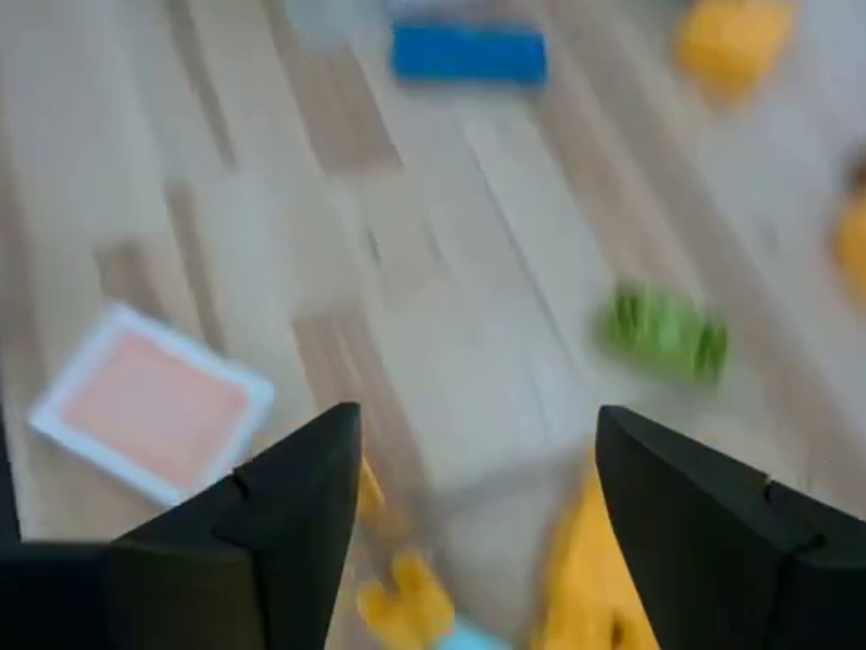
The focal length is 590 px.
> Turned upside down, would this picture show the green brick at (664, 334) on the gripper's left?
Yes.
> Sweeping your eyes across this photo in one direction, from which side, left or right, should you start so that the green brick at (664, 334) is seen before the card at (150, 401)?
Right.
